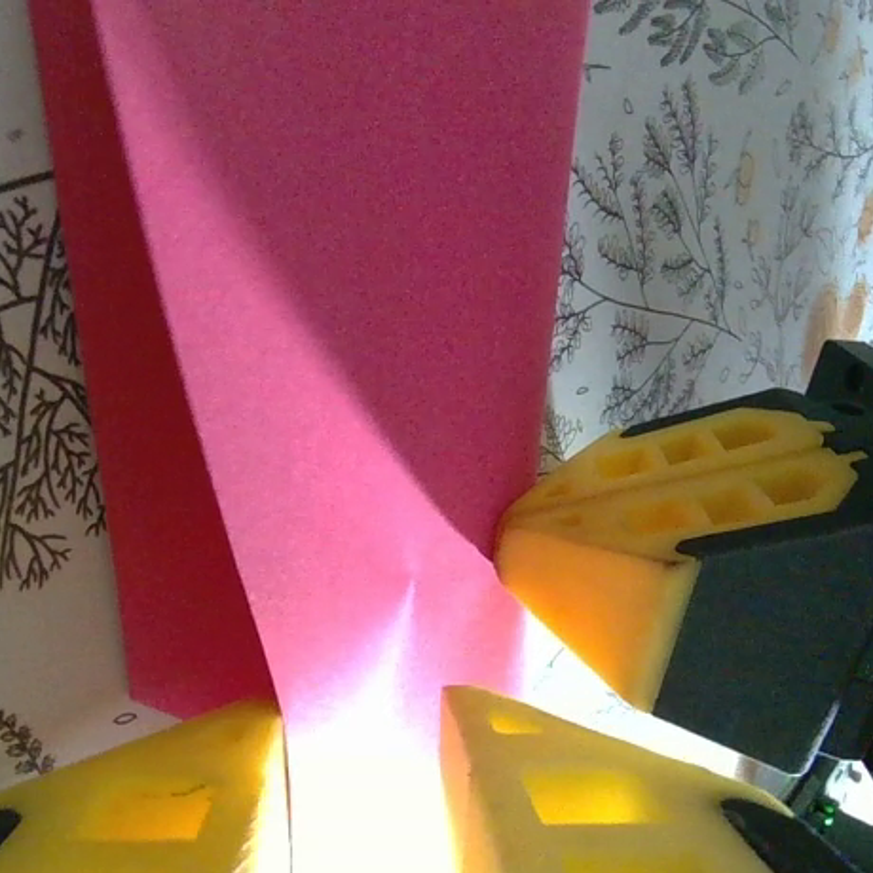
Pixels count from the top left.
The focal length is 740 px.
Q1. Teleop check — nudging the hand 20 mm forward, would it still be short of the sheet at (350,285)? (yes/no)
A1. Yes.

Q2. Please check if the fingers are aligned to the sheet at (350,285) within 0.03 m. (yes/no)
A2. No.

